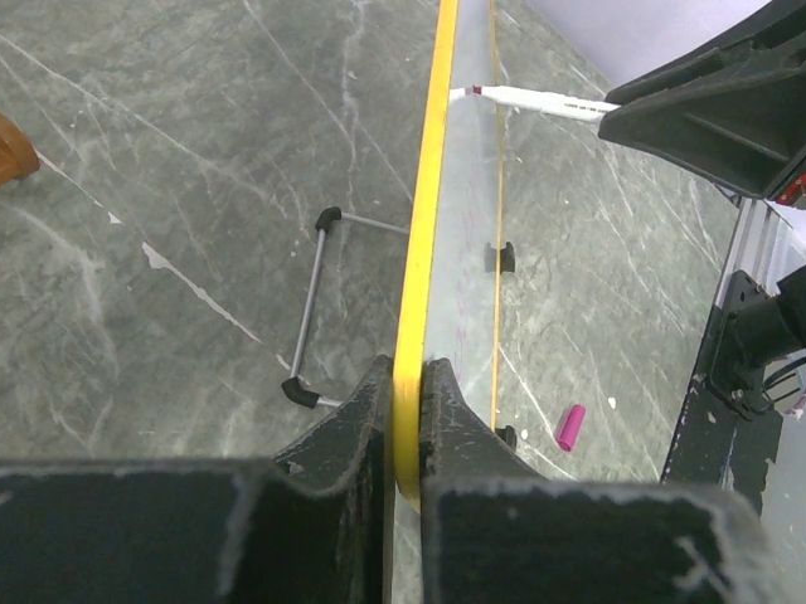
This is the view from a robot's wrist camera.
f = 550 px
Robot self-check: advance 200 mm in gripper direction; still short of the white marker?

no

sideways offset the white marker vs gripper

58 mm right

